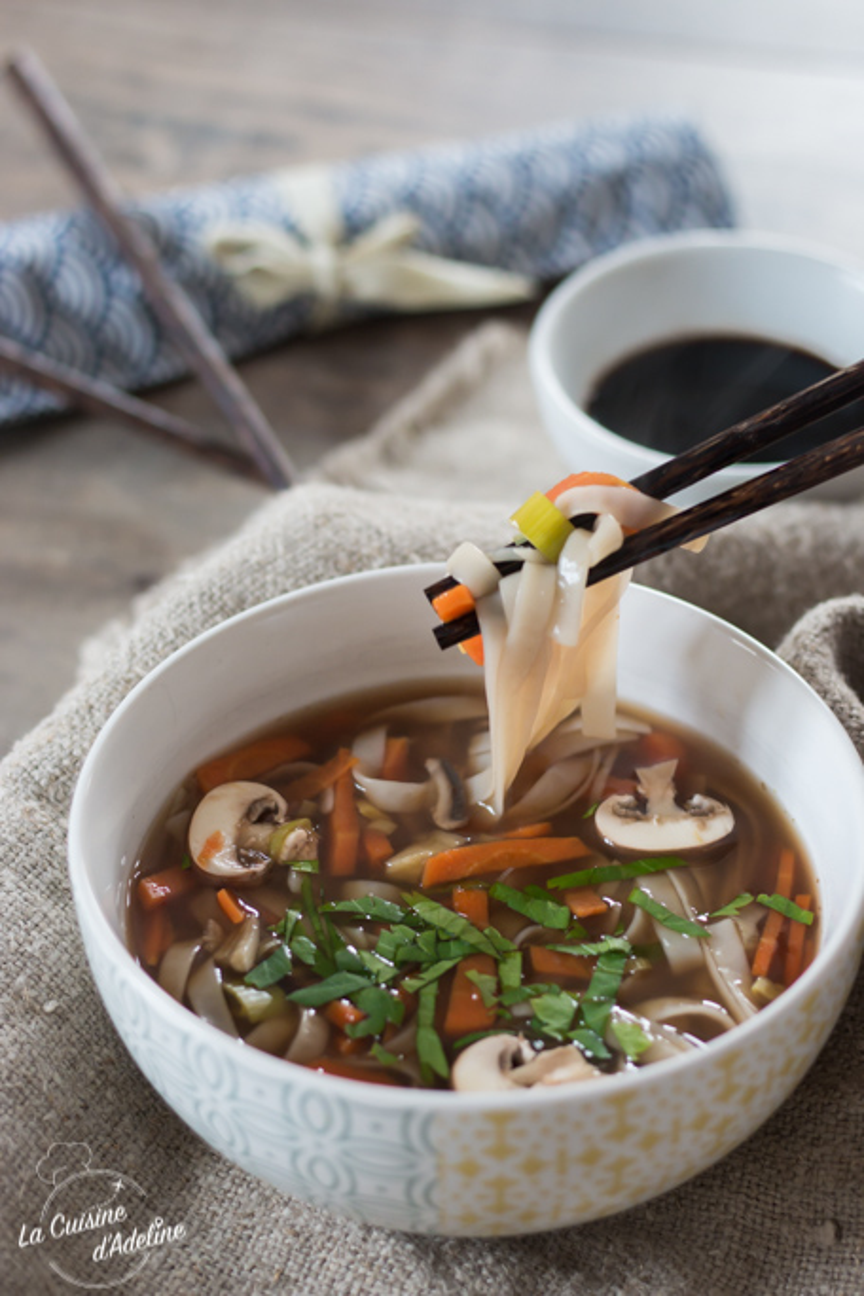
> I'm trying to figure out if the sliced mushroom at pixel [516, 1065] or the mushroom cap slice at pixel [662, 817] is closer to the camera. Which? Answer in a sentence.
From the camera's viewpoint, the closer of the sliced mushroom at pixel [516, 1065] and the mushroom cap slice at pixel [662, 817] is the sliced mushroom.
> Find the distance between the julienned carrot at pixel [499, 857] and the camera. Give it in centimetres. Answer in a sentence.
From the viewpoint of this photo, the julienned carrot at pixel [499, 857] is 42 cm away.
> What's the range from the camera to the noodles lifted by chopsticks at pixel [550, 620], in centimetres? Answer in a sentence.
Looking through the camera, the noodles lifted by chopsticks at pixel [550, 620] is about 42 cm away.
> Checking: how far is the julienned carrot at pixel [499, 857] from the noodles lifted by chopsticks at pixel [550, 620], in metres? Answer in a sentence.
Between the julienned carrot at pixel [499, 857] and the noodles lifted by chopsticks at pixel [550, 620], the distance is 0.05 m.
